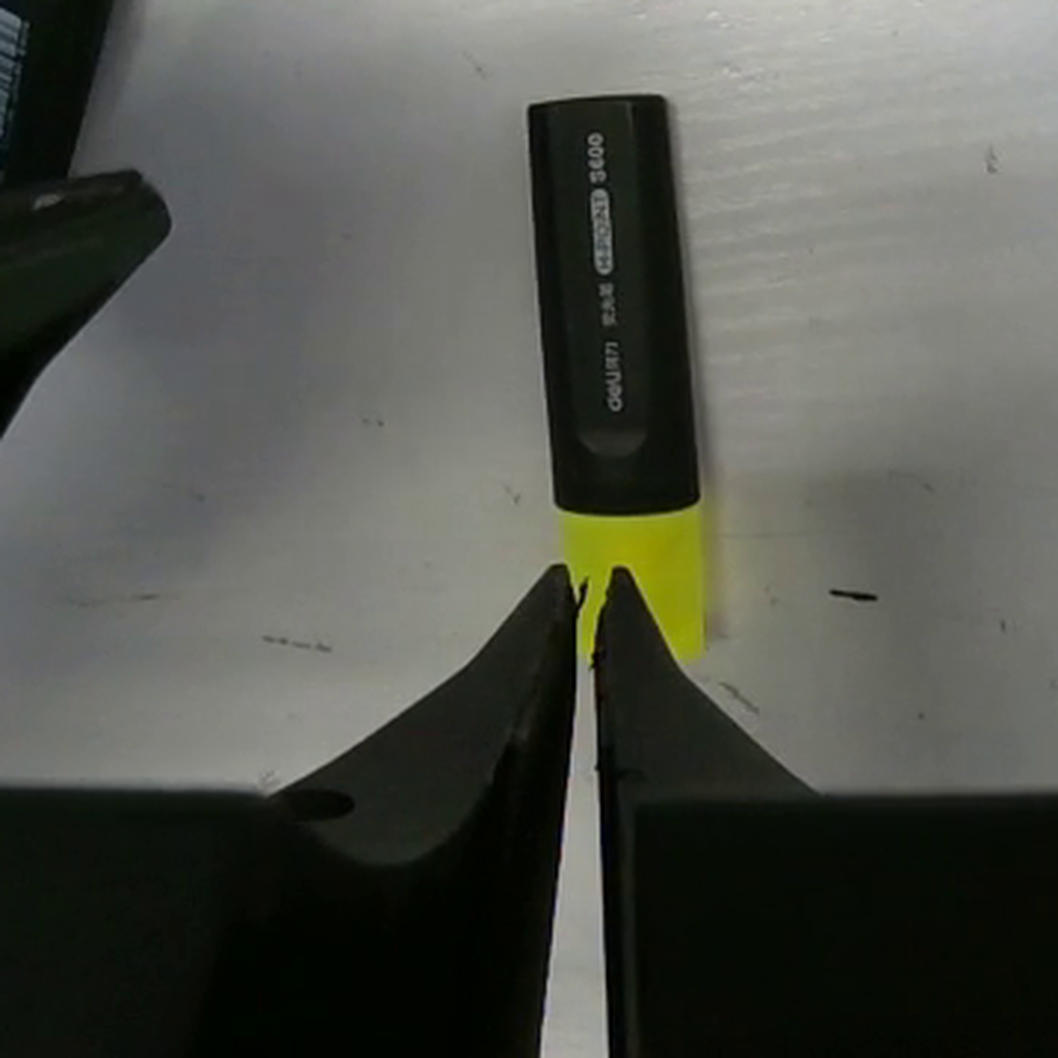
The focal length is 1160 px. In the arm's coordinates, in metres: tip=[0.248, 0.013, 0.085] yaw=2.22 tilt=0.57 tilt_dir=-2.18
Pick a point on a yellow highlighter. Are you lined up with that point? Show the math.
Yellow highlighter: pixel (616, 359)
Going straight down, the gripper lands at: (669, 438)
Offset right in the picture ≈ -0.010 m
Offset up in the picture ≈ 0.014 m
Picture right, in the arm's axes = (cos(yaw), sin(yaw)) = (cos(2.22), sin(2.22)) = (-0.605, 0.797)
Picture up, in the arm's axes = (-sin(yaw), cos(yaw)) = (-0.797, -0.605)
Move = offset right * picture right + offset up * picture up = -0.010 * (-0.605, 0.797) + 0.014 * (-0.797, -0.605) = (-0.005, -0.016) m
New position = tip + move = (0.248, 0.013) + (-0.005, -0.016) = (0.243, -0.003) m
Length of the move = sqrt((-0.005)^2 + (-0.016)^2) = 0.017 m
Lined up (within 0.02 m)? 0.017 < 0.02, so yes
